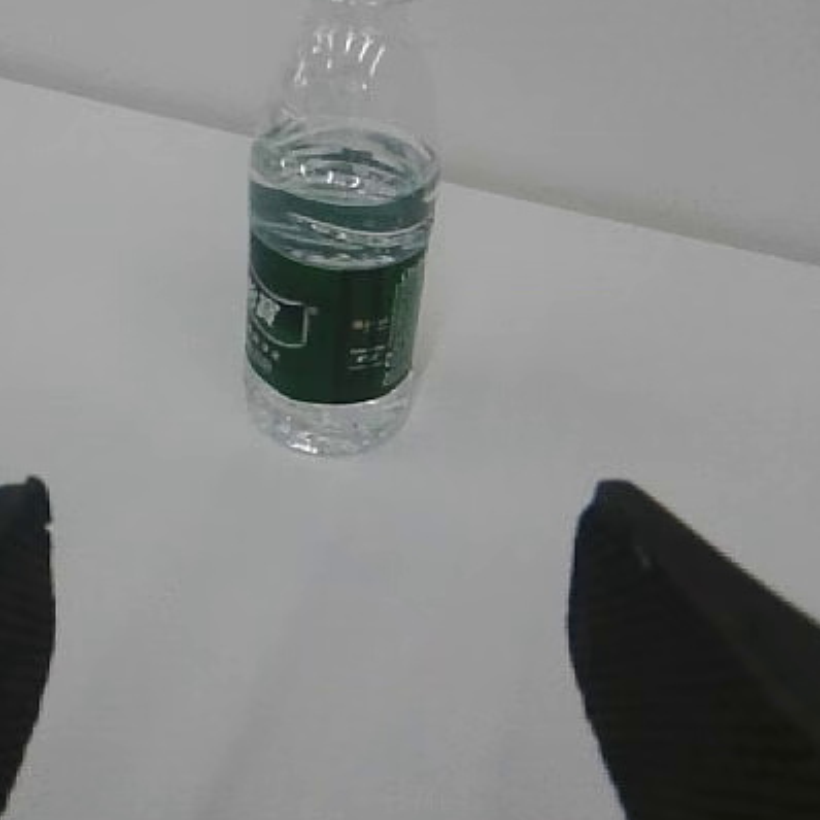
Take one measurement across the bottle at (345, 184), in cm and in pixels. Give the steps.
True span: about 5.9 cm
Edge pixels: (247, 182), (437, 187)
Span in the image = sqrt((437 - 247)^2 + (187 - 182)^2) = 190 px
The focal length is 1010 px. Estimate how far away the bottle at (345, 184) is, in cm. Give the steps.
Distance from the camera = focal length * true span / span in the image = 1010 * 5.9 / 190 = 31.4 cm
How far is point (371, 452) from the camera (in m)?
0.36
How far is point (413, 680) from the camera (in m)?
0.28
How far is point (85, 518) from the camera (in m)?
0.32
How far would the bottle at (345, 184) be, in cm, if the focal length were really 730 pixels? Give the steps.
Distance from the camera = focal length * true span / span in the image = 730 * 5.9 / 190 = 22.7 cm
